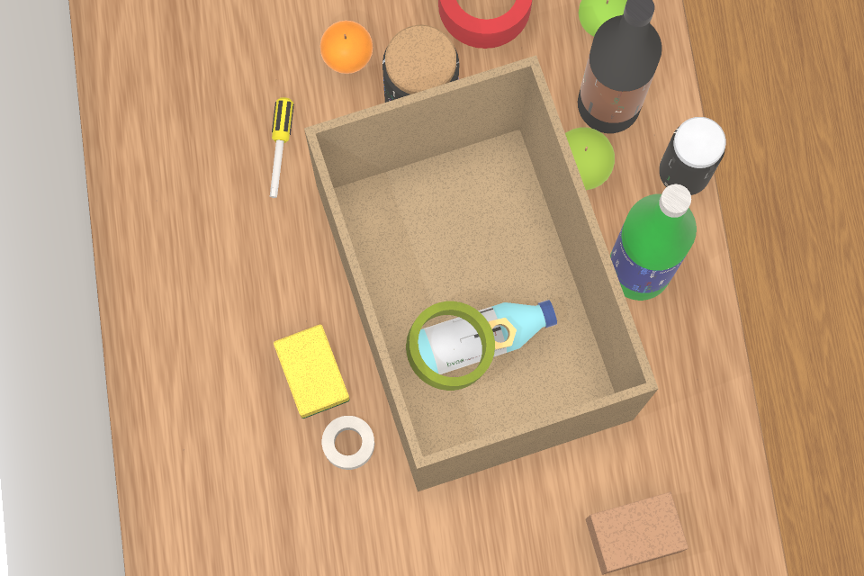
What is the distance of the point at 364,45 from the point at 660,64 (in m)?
0.357

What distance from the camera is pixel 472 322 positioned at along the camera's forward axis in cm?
190.5

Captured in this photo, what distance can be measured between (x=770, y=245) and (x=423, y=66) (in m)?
1.111

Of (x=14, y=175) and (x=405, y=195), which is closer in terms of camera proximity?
(x=14, y=175)

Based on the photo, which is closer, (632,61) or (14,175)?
(14,175)

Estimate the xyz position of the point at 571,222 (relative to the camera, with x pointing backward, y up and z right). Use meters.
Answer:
(-1.897, 0.072, 0.154)

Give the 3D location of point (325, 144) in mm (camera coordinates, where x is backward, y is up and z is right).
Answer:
(-1859, 155, -115)

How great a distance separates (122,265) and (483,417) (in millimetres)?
457

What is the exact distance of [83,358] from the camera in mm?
1846

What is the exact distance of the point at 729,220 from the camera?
112.34 inches

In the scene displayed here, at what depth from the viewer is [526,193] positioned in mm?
2026

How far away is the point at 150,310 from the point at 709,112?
1.243 metres

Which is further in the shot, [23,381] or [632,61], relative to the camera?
[632,61]

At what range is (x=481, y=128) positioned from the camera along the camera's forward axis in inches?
78.29

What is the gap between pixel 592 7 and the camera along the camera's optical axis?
2.025 meters

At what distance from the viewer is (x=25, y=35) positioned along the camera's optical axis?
5.782 feet

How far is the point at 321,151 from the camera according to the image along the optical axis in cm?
187.9

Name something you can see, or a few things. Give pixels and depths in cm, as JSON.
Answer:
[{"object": "bottle", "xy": [465, 342], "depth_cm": 193.0}]
